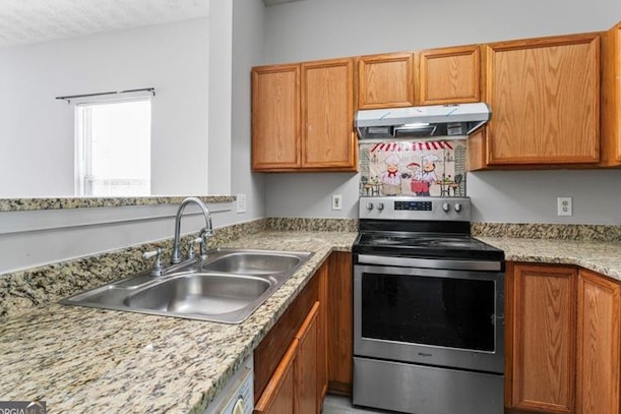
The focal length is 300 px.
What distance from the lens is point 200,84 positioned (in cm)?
287

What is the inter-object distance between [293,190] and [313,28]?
135 cm

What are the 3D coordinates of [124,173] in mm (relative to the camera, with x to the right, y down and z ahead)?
(-1908, -345, 3079)

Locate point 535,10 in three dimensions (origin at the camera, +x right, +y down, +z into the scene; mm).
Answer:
(1566, -1369, 2114)

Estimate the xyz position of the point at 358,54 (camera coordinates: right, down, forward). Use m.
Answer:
(0.38, -1.22, 2.42)

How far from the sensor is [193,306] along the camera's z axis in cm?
119

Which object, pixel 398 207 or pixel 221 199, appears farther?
pixel 398 207

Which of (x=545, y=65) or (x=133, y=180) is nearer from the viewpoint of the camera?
(x=545, y=65)

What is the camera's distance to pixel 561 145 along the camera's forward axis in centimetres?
180

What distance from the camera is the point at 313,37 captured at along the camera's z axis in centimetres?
250

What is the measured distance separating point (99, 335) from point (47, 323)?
6.8 inches

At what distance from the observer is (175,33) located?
114 inches

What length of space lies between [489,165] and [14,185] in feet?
15.3

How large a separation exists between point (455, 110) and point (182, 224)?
5.32ft

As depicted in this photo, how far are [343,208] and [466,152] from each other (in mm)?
987

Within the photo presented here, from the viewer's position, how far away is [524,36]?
2.13 meters

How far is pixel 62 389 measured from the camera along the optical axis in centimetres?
49

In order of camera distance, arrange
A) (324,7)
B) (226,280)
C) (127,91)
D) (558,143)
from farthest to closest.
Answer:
(127,91)
(324,7)
(558,143)
(226,280)

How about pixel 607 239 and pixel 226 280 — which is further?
pixel 607 239

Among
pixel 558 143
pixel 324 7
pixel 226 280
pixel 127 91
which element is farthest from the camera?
pixel 127 91

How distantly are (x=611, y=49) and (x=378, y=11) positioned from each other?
1478 millimetres

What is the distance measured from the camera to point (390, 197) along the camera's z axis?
7.27 ft

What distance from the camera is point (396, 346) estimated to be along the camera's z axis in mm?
1688
